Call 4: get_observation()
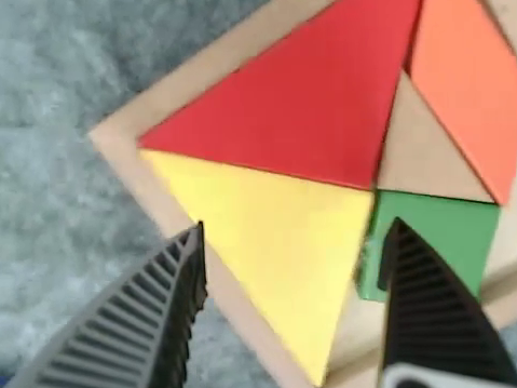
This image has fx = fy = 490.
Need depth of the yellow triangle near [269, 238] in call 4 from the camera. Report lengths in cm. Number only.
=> 14.1
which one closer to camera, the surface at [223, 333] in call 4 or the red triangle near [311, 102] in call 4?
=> red triangle near [311, 102] in call 4
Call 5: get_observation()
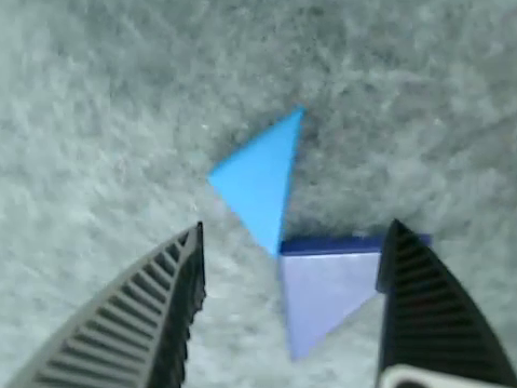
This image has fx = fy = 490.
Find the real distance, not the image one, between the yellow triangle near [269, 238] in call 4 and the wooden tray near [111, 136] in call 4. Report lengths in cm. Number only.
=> 5.2
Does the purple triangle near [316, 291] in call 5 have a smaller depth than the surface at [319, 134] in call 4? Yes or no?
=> No
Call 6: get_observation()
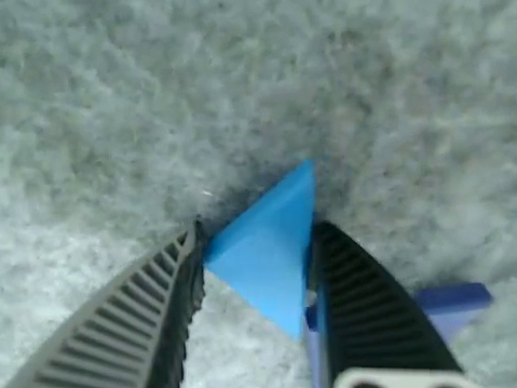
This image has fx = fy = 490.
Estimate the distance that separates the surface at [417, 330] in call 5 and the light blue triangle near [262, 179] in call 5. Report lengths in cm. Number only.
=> 6.4
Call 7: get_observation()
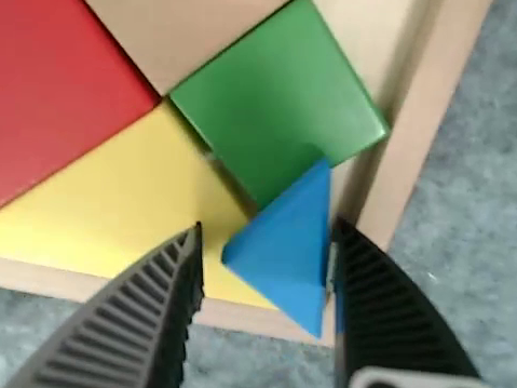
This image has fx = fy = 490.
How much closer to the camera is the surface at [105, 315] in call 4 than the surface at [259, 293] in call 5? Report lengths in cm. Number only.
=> 7.7
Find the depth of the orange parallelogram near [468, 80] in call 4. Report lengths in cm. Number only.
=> 12.4
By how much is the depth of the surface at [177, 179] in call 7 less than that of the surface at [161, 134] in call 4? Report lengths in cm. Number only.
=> 2.1
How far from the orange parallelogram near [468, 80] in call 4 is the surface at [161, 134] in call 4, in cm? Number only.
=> 7.9
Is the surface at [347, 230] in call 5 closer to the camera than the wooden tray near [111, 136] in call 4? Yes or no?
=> No
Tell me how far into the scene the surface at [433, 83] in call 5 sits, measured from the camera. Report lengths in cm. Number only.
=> 13.9
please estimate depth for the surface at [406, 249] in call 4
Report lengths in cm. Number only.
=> 10.9
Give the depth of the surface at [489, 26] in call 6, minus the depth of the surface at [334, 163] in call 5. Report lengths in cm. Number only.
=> -5.3
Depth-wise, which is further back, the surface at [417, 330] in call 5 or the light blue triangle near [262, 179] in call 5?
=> light blue triangle near [262, 179] in call 5
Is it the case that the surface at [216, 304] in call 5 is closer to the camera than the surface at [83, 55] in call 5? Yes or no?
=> No
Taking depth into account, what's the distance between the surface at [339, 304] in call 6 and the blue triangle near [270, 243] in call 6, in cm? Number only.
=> 2.1
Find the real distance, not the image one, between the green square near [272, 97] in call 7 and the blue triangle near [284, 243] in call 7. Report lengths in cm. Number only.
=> 3.0
